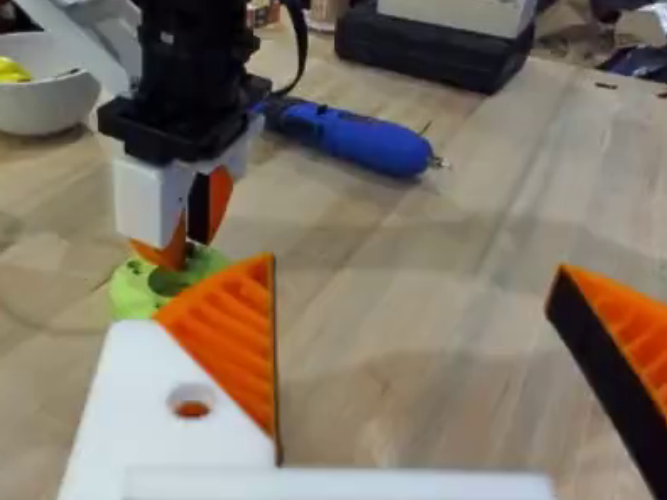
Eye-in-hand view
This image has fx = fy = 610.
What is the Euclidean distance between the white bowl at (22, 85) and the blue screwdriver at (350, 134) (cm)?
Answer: 30.2 centimeters
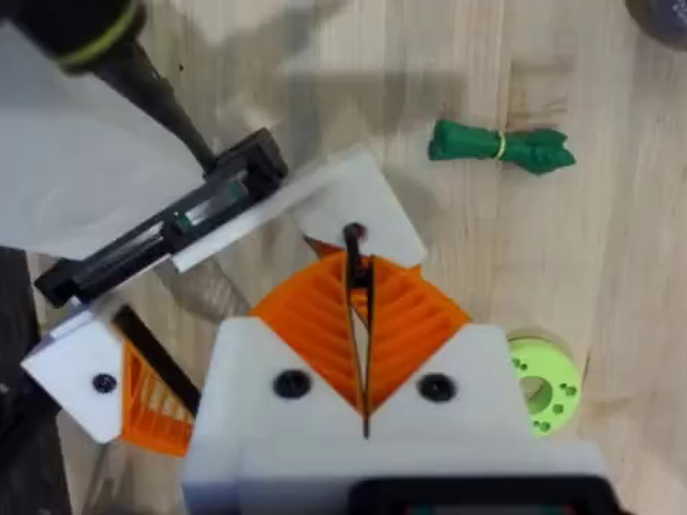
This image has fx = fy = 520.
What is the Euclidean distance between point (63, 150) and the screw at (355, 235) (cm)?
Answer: 10.9 centimeters
